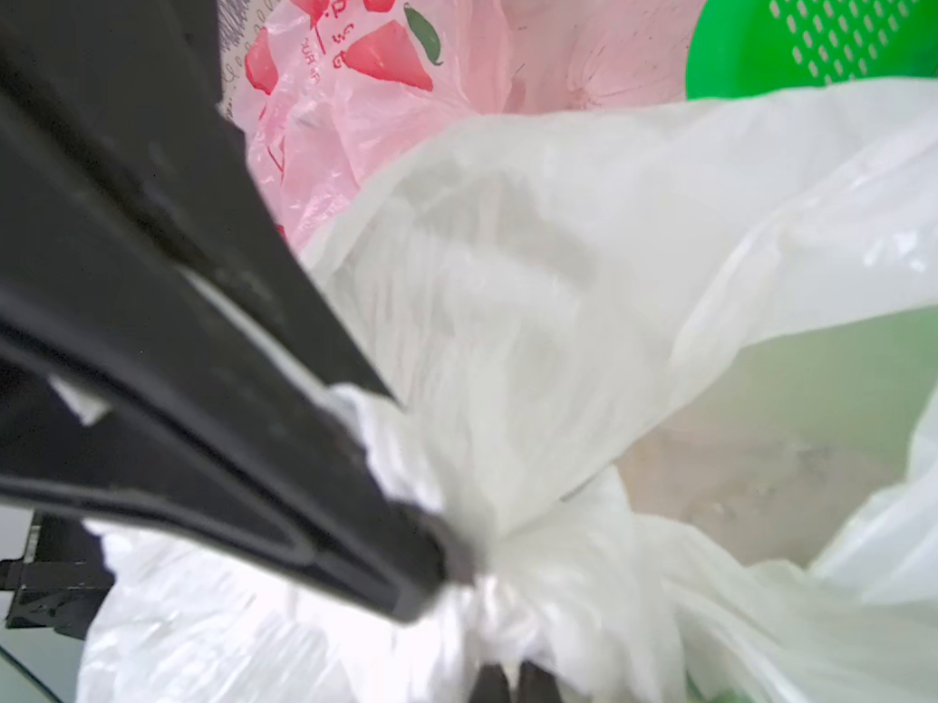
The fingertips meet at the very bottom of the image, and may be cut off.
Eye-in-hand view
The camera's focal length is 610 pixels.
Prompt: Where does the pink bag at 378,55 sit, left or right, with respect to the gripper? Reply in plain English.
Response: To bring the tool in line with the pink bag at 378,55, nudge it left.

Prompt: Teleop check — nudging the hand 70cm forward, would it still be short of the pink bag at 378,55?
Response: No.

Prompt: Where is the pink bag at 378,55 vertically relative to where my hand is pointing, in the wrist camera image (cm)? Reply in plain English.
Response: The vertical component of the pink bag at 378,55's offset from the gripper axis, in the wrist image, is 7.2cm up.

